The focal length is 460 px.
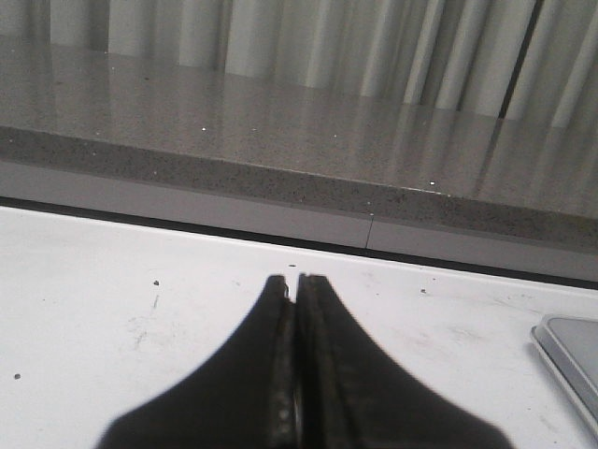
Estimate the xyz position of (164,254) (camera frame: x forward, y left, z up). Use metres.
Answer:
(0.492, 0.144, -0.055)

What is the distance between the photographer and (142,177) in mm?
523

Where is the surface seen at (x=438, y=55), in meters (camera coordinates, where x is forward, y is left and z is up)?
(1.101, -0.332, 0.353)

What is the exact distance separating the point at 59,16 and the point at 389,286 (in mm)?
1010

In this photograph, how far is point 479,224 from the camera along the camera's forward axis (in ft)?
1.761

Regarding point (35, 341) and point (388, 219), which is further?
point (388, 219)

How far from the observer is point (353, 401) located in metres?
0.066

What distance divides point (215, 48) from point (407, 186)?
2.545 feet

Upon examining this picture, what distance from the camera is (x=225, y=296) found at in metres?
0.442

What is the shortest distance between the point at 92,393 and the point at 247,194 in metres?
0.269

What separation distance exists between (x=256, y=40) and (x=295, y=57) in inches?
3.99

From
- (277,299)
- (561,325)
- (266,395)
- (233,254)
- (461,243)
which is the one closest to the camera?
(266,395)

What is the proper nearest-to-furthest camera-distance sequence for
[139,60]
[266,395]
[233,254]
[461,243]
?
[266,395] < [233,254] < [461,243] < [139,60]

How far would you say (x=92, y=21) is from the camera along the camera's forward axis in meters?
1.106

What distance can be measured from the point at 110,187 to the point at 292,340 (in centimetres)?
48.8

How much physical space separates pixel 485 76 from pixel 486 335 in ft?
2.693

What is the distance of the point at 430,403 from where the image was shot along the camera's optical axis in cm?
6.7

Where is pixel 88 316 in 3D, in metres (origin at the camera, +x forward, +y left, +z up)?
(0.383, 0.176, -0.094)

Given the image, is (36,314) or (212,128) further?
(212,128)

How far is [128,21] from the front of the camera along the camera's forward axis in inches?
42.04

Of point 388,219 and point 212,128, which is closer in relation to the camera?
point 388,219

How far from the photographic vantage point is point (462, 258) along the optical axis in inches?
22.35

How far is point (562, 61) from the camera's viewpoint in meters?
1.094
